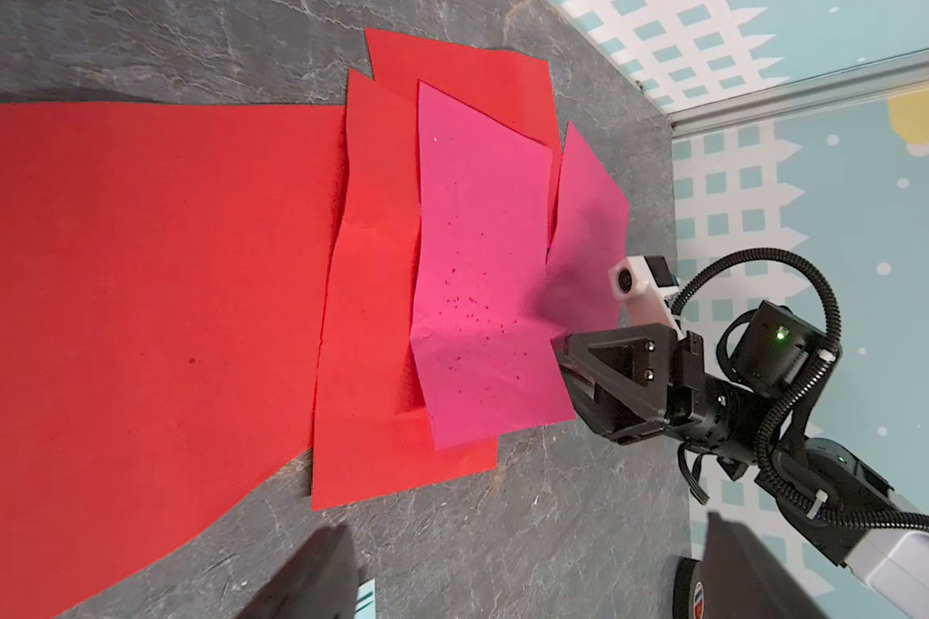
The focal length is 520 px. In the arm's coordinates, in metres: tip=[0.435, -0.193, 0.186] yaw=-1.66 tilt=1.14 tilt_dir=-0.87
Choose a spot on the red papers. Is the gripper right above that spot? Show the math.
Red papers: pixel (49, 311)
Spot straight below the gripper: (129, 481)
Error right in the image ~ -0.031 m
Error up in the image ~ 0.052 m
Image right, in the arm's axes = (cos(yaw), sin(yaw)) = (cos(-1.66), sin(-1.66)) = (-0.089, -0.996)
Image up, in the arm's axes = (-sin(yaw), cos(yaw)) = (0.996, -0.089)
Move = error right * image right + error up * image up = -0.031 * (-0.089, -0.996) + 0.052 * (0.996, -0.089) = (0.055, 0.026) m
Target = tip + move = (0.435, -0.193) + (0.055, 0.026) = (0.490, -0.167) m
Distance to move = sqrt(0.055**2 + 0.026**2) = 0.061 m
Lined up (within 0.02 m)? 0.061 >= 0.02, so no
